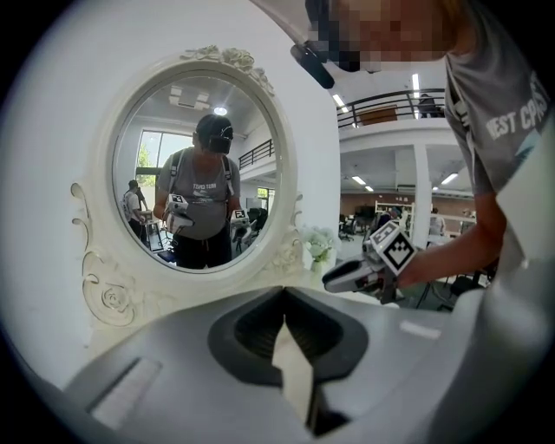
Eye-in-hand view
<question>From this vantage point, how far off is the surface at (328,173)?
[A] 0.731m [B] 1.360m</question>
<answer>A</answer>
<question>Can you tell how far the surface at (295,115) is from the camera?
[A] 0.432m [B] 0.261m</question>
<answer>A</answer>
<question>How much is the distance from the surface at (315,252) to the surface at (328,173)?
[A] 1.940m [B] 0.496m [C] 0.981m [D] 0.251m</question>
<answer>B</answer>
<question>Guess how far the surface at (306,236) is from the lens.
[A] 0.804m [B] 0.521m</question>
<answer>B</answer>
